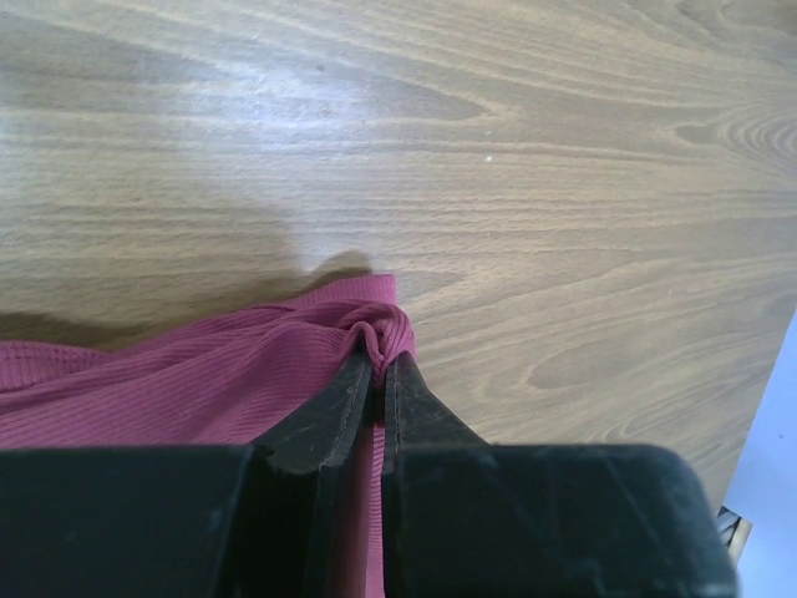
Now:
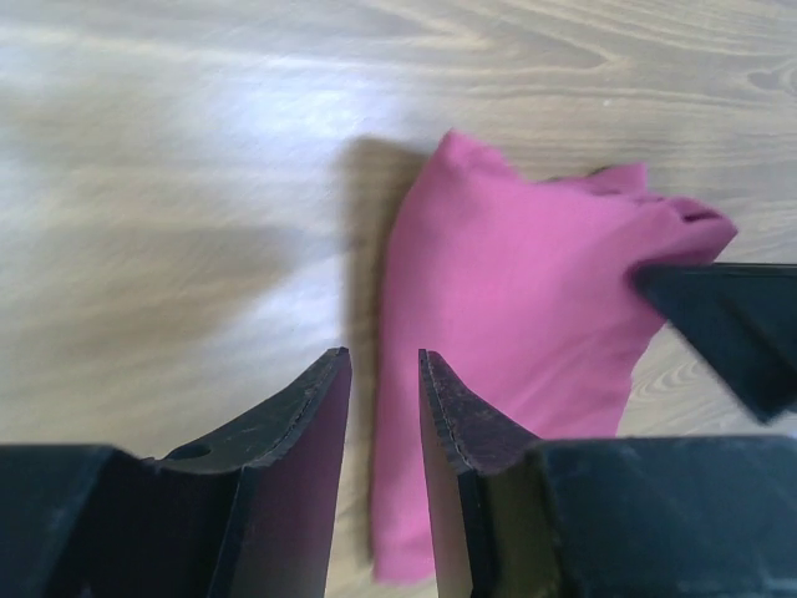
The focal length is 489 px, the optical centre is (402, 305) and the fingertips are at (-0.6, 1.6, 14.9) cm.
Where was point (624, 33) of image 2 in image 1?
[512, 79]
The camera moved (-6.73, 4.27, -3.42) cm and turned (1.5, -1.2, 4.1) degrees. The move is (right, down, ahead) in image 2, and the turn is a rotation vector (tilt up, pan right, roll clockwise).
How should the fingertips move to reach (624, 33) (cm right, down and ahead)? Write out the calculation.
Same point in image 1: (512, 79)
Lens distortion: small
With the camera's turn undone = (512, 79) rotated by (-1.5, 1.2, -4.1) degrees = (506, 86)
Disparity in x = 506 - 624 = -118 px
Pixels from centre = 506 - 402 = 104 px
Depth = (focal length × move right - pixels from centre × move ahead) / disparity = (489 × (-6.73) - 104 × (-3.42)) / (-118) = (-3290.97 - (-355.68)) / (-118) = -2935.29 / (-118) = 24.9 cm
Right of the camera ≈ 11.4 cm
Down from the camera ≈ -14.1 cm
Offset = (right, down, depth) - fingertips = (11.4, -14.1, 24.9) - (-0.6, 1.6, 14.9) = (12.0, -15.7, 10.0) cm
Would the fingertips close on that exact spot? no
